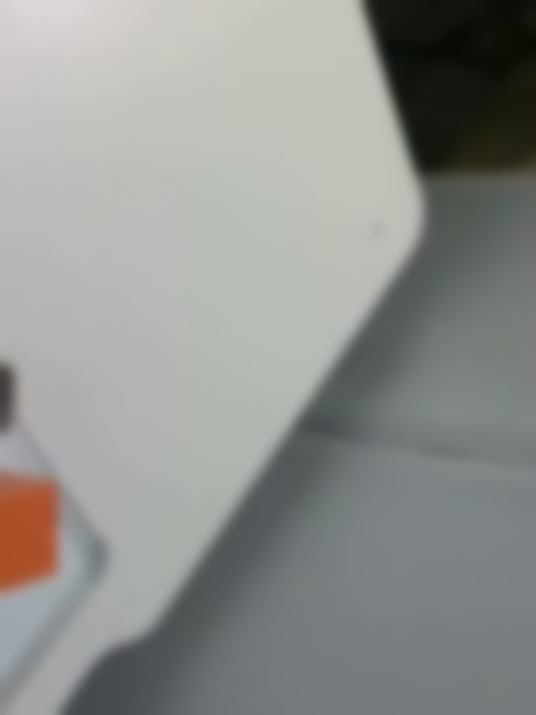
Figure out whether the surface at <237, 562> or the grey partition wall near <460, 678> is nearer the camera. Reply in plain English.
Closer: the grey partition wall near <460, 678>
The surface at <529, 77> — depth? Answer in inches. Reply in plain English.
It's 82.5 in away.
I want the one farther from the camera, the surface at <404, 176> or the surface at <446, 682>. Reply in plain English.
The farther one is the surface at <404, 176>.
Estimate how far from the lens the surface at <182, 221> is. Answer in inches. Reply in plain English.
Approximately 32.9 in.
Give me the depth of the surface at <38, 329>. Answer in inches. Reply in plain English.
I'd say 28.9 in.
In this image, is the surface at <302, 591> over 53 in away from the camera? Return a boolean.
false
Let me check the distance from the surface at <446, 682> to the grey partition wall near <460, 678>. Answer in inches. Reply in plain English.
Around 0.4 in.
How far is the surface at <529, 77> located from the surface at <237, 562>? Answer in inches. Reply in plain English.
Around 55.0 in, point to point.
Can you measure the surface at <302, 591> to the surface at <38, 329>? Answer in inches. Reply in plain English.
Close to 12.0 in.
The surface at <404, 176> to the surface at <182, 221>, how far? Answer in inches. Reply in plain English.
Looks like 12.4 in.
